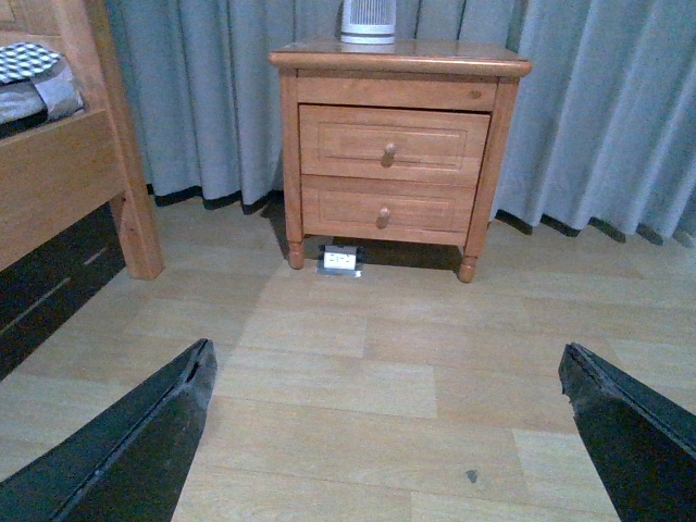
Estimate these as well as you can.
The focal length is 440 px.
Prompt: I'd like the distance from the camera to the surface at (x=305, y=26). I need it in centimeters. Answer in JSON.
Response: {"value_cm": 101.4}

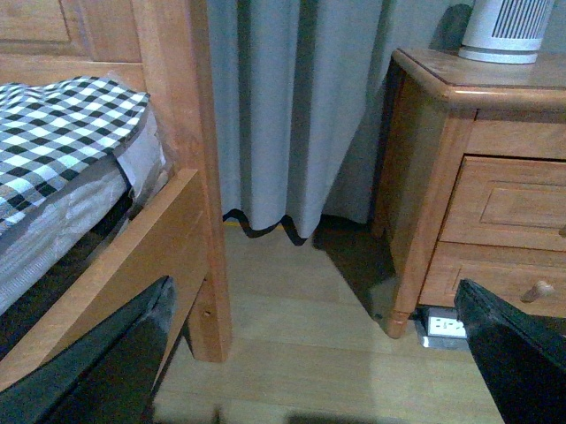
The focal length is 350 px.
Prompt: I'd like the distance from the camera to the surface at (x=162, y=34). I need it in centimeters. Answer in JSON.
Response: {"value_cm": 35.2}

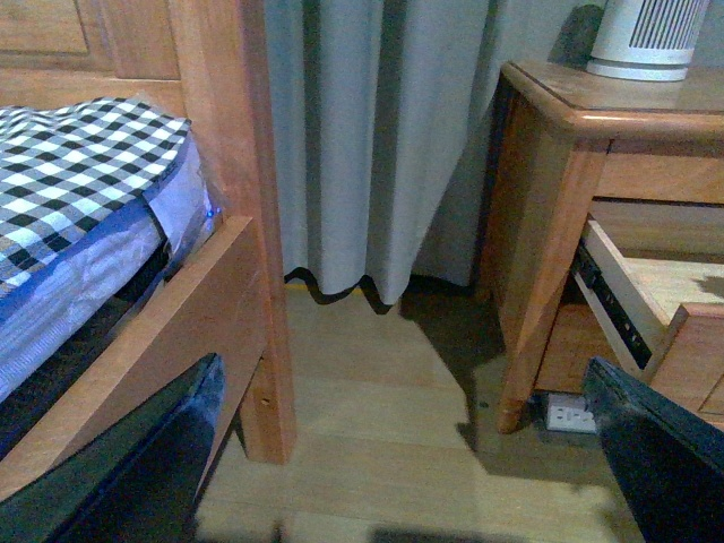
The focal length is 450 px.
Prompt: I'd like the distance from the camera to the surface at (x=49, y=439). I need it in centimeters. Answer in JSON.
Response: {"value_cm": 20.4}

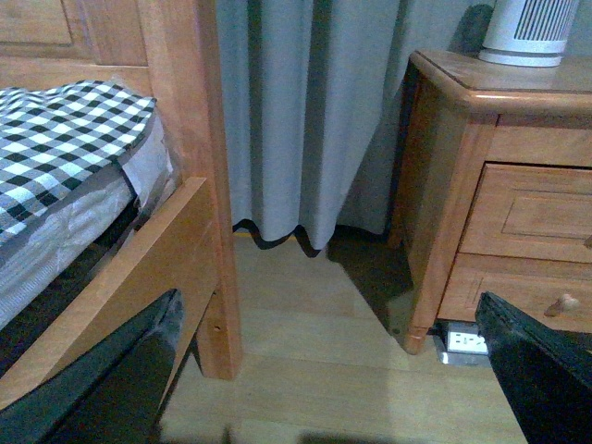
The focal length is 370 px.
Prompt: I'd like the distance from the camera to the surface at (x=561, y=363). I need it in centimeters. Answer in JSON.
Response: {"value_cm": 7.3}

